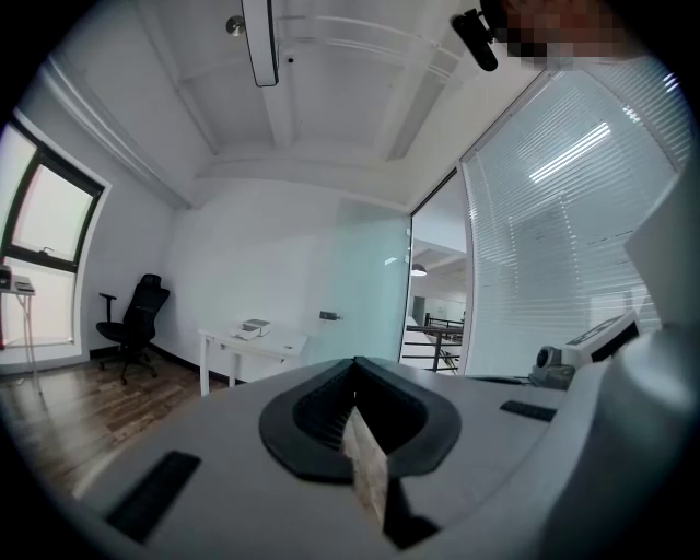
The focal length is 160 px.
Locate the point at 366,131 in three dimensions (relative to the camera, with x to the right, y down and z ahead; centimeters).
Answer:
(21.6, -213.6, 191.2)

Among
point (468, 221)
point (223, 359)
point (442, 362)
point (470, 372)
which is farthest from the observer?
point (442, 362)

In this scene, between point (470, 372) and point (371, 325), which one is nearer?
point (470, 372)

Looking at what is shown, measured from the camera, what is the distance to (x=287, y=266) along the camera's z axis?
5.530 feet

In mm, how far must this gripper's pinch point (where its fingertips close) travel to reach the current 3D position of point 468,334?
1012

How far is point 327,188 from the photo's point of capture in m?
1.87

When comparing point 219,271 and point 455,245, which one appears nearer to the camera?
point 219,271

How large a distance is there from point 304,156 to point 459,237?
102.51 inches

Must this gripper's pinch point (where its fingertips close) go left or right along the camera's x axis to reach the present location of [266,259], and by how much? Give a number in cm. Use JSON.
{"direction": "left", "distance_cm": 93.4}

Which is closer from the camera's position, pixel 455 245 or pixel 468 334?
pixel 468 334

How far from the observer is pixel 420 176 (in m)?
1.69

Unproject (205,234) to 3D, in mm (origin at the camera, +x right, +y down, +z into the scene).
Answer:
(-1779, -540, 1572)

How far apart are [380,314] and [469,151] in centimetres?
167.6

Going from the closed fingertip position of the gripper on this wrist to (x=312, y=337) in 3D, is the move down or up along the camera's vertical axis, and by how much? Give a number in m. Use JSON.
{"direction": "down", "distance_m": 0.529}

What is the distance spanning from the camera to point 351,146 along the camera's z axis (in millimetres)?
2144

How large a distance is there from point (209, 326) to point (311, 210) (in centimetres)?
176.5

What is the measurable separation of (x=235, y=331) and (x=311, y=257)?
1.02 metres

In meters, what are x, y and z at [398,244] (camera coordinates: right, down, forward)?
(0.534, -0.397, 1.825)

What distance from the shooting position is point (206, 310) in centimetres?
147.9

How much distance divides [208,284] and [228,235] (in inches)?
23.96

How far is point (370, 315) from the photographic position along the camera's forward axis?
1669mm

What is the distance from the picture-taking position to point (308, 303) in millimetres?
1671

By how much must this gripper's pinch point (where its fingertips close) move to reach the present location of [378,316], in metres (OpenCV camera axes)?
(0.273, 0.340, 1.570)

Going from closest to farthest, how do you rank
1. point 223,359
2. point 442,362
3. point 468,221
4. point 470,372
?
point 470,372, point 468,221, point 223,359, point 442,362

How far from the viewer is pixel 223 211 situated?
1.64m

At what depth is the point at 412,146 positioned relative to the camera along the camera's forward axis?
195.1 cm

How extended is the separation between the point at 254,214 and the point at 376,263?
1.53 meters
